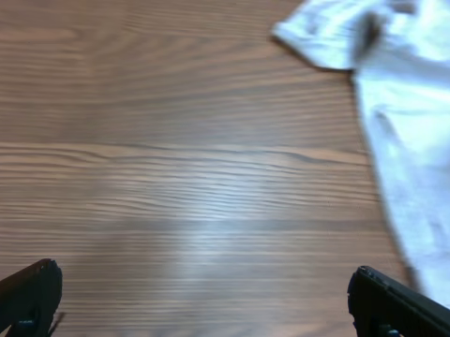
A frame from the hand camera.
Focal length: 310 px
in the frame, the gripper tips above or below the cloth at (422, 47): below
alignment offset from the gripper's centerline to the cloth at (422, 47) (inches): right 10.1; up 1.8
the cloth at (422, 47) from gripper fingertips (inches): 16.1
